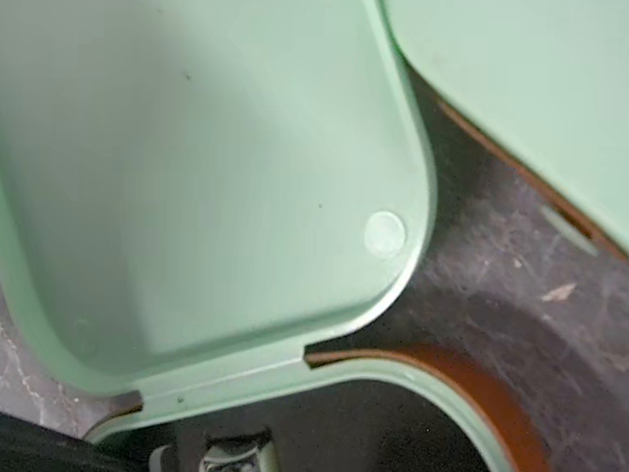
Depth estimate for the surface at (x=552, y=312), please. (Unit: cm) around 10.2 cm
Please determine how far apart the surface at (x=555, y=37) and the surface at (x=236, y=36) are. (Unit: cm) around 5.9 cm
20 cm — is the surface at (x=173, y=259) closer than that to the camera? yes
